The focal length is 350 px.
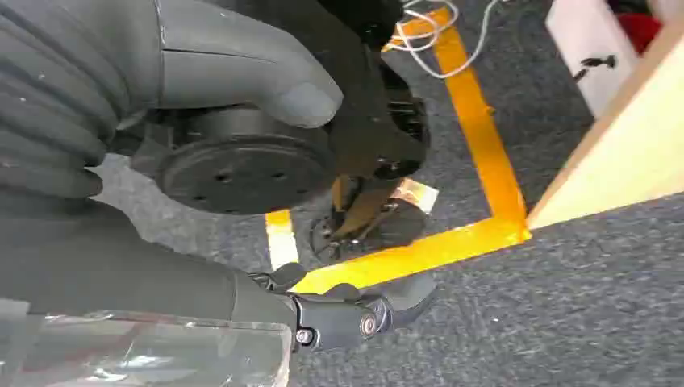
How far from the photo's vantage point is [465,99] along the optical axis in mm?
767

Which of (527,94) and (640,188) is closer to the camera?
(640,188)

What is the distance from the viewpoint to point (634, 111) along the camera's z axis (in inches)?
11.17

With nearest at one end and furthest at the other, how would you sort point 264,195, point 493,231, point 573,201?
point 264,195 → point 573,201 → point 493,231

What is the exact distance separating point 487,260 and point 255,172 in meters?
0.585

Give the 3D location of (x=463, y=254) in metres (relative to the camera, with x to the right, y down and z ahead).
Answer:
(0.238, 0.115, 0.686)

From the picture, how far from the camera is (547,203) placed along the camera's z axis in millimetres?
502

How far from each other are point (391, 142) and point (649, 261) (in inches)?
23.84

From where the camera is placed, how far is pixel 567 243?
64.5 centimetres

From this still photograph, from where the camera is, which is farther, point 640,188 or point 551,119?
point 551,119

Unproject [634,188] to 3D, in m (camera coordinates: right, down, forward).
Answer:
(0.448, -0.012, 0.531)

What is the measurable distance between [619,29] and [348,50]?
1.787ft

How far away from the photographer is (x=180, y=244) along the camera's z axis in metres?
0.863

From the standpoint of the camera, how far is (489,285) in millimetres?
659

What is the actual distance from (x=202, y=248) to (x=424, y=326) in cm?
54.3

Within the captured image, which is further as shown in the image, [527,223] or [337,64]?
[527,223]

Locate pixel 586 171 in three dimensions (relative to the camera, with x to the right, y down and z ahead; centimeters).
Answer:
(28.2, -2.9, 39.9)

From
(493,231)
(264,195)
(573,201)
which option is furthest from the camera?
(493,231)

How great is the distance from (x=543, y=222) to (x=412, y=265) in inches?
9.99

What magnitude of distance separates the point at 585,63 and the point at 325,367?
2.474 feet

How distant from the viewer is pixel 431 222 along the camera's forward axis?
719 millimetres

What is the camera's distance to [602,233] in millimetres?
637

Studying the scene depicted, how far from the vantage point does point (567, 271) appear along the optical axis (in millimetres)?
634
